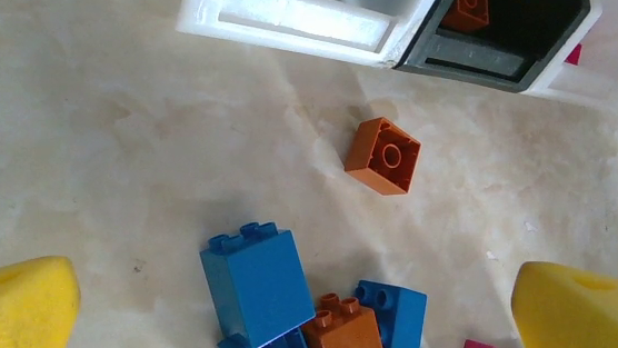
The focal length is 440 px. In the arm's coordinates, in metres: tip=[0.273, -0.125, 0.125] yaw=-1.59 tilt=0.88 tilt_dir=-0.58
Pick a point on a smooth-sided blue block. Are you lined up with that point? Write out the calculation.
Smooth-sided blue block: at (258, 280)
Spot straight below the gripper: (152, 259)
Gap right in the picture ≈ 0.034 m
Gap up in the picture ≈ -0.008 m
Picture right, in the arm's axes = (cos(yaw), sin(yaw)) = (cos(-1.59), sin(-1.59)) = (-0.019, -1.000)
Picture up, in the arm's axes = (-sin(yaw), cos(yaw)) = (1.000, -0.019)
Move = gap right × picture right + gap up × picture up = 0.034 × (-0.019, -1.000) + (-0.008) × (1.000, -0.019) = (-0.009, -0.034) m
Target = tip + move = (0.273, -0.125) + (-0.009, -0.034) = (0.264, -0.159) m
Distance to move = √((-0.009)² + (-0.034)²) = 0.035 m
Lined up (within 0.02 m)? 0.035 ≥ 0.02, so no
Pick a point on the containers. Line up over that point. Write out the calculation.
Containers: at (288, 21)
Spot straight below the gripper: (152, 259)
Gap right in the picture ≈ 0.041 m
Gap up in the picture ≈ 0.105 m
Picture right, in the arm's axes = (cos(yaw), sin(yaw)) = (cos(-1.59), sin(-1.59)) = (-0.019, -1.000)
Picture up, in the arm's axes = (-sin(yaw), cos(yaw)) = (1.000, -0.019)
Move = gap right × picture right + gap up × picture up = 0.041 × (-0.019, -1.000) + 0.105 × (1.000, -0.019) = (0.104, -0.043) m
Target = tip + move = (0.273, -0.125) + (0.104, -0.043) = (0.377, -0.168) m
Distance to move = √(0.104² + (-0.043)²) = 0.113 m
Lined up to begin with (within 0.02 m)? 0.113 ≥ 0.02, so no
